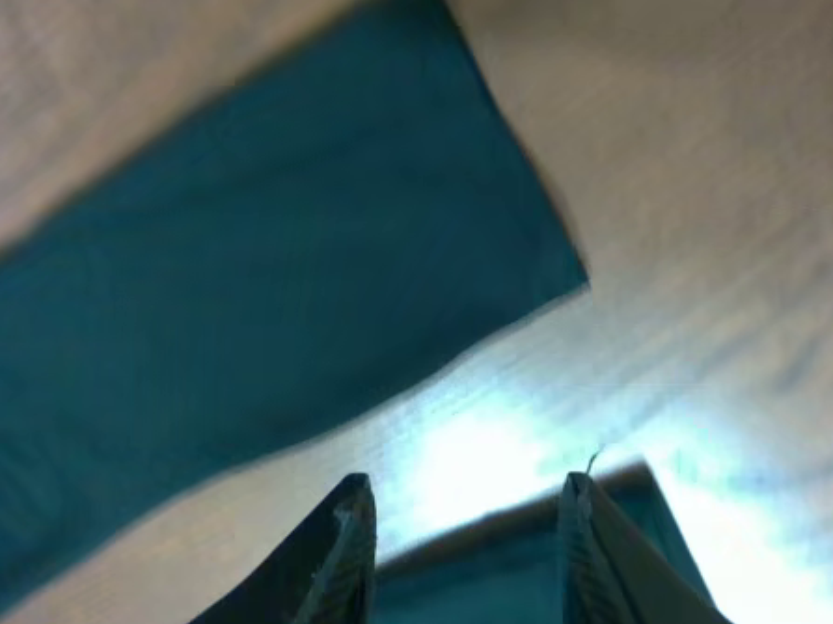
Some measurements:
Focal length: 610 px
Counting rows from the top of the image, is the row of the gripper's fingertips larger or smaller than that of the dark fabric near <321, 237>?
The row number is larger for the gripper's fingertips.
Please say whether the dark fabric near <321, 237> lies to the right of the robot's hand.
no
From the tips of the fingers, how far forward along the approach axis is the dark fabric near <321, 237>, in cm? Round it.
Around 15 cm forward.
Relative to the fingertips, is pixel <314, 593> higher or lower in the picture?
Pixel <314, 593> is lower in the picture.
